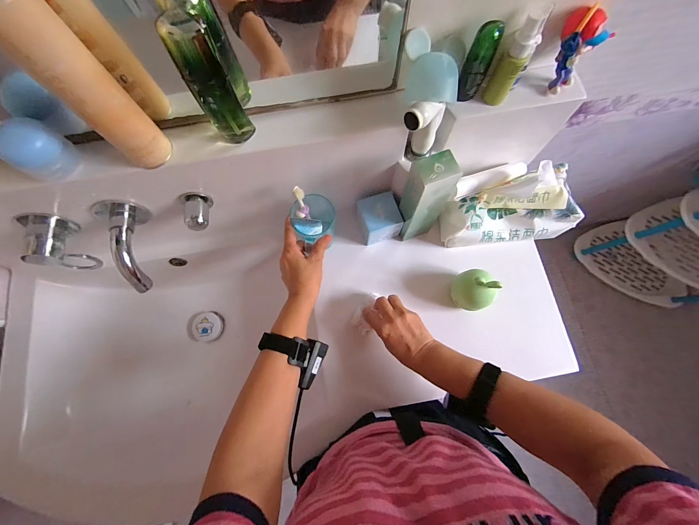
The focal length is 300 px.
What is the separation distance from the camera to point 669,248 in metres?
1.156

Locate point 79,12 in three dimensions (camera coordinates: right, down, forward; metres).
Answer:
(-0.245, -0.226, 0.267)

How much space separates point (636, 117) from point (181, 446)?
3.710 feet

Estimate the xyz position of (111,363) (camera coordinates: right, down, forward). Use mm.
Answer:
(-453, 192, 562)

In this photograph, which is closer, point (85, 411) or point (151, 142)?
point (151, 142)

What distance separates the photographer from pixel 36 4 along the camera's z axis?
0.222 m

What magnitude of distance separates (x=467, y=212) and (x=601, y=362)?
124.8 cm

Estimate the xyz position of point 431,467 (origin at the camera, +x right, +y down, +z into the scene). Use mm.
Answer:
(81, 200, 289)

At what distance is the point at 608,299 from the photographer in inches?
52.49

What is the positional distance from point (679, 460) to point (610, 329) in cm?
52.0

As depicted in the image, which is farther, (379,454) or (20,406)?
(20,406)

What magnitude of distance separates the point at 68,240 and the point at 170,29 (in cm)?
37.1

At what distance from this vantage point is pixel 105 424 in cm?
53.4

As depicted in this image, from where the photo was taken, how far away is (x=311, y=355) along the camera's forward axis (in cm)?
43.0

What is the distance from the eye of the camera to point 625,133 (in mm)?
664

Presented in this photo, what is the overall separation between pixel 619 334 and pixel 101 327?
1703 mm

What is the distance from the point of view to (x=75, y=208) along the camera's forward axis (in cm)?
45.5

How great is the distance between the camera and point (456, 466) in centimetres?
28.4

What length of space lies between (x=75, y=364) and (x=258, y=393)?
0.430 metres

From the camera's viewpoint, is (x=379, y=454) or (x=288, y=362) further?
(x=288, y=362)

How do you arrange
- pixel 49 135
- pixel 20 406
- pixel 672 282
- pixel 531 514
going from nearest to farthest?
pixel 531 514
pixel 49 135
pixel 20 406
pixel 672 282

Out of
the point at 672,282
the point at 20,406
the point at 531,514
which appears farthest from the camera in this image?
the point at 672,282

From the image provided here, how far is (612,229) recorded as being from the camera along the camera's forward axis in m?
1.383
